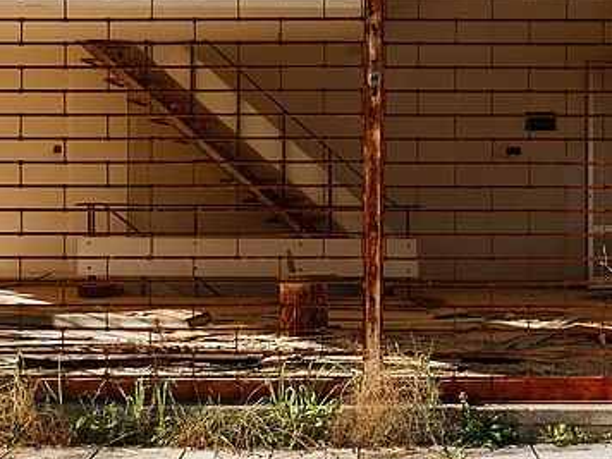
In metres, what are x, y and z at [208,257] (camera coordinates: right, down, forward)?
(-1.22, 0.34, 16.86)

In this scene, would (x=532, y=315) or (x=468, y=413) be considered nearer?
(x=468, y=413)

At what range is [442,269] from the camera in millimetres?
17965

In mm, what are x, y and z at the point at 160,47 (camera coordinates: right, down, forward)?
(-2003, -2522, 18394)

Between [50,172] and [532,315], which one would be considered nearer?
[532,315]

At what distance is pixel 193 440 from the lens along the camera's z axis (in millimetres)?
8184

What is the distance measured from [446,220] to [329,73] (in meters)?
2.66

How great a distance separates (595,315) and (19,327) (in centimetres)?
608

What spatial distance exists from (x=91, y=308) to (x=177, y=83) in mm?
6151

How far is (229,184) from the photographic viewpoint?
1790 centimetres

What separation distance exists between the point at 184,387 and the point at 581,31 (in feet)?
35.6

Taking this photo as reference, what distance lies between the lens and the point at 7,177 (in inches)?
784

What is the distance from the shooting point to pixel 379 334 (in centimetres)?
848

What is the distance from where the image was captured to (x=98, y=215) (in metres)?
19.2

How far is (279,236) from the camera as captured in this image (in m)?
16.5

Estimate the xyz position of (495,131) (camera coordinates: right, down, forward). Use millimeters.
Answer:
(2656, -1370, 18437)

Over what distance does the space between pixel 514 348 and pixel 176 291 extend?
653 centimetres

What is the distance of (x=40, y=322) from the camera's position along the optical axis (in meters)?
14.2

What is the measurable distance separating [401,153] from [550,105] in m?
2.18

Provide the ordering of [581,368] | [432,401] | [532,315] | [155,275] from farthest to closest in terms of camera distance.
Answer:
[155,275] > [532,315] > [581,368] > [432,401]

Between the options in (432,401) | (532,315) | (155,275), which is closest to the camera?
(432,401)

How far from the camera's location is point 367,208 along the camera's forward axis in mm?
8574

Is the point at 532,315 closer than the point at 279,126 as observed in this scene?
Yes
